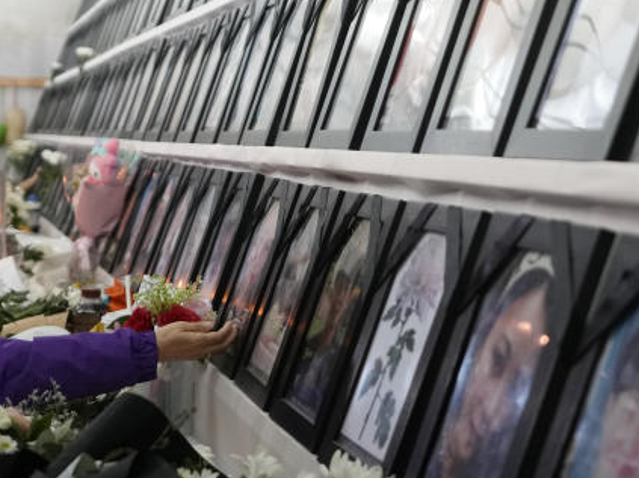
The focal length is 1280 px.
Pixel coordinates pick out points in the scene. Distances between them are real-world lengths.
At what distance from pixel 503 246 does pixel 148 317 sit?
1.24 metres

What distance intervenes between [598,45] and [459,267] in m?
0.36

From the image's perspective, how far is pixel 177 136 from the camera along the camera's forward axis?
4.23 metres

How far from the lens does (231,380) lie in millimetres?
2696

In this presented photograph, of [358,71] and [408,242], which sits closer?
[408,242]

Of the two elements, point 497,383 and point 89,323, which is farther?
point 89,323

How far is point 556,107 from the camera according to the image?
67.8 inches

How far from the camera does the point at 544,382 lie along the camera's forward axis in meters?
1.57

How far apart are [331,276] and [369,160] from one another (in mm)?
268

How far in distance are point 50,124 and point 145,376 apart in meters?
7.36

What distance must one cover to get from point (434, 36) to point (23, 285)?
240cm

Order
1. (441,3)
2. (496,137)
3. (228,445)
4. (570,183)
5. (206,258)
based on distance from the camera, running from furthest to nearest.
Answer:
(206,258), (228,445), (441,3), (496,137), (570,183)

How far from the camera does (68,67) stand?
999 centimetres

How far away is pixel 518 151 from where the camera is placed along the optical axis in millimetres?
1771

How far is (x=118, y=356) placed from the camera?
2524 mm

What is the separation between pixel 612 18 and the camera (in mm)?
1650

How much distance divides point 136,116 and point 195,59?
980 mm

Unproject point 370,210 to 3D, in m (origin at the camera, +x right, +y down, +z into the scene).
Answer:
(0.09, -0.05, 2.23)

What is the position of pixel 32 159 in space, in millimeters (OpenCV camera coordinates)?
(-1902, -532, 8357)

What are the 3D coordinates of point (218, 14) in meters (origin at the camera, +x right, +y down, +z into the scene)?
(-0.32, -0.71, 4.04)

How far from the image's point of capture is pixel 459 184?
6.04 ft

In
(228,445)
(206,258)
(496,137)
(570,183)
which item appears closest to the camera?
(570,183)

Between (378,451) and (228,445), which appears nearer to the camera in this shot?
(378,451)
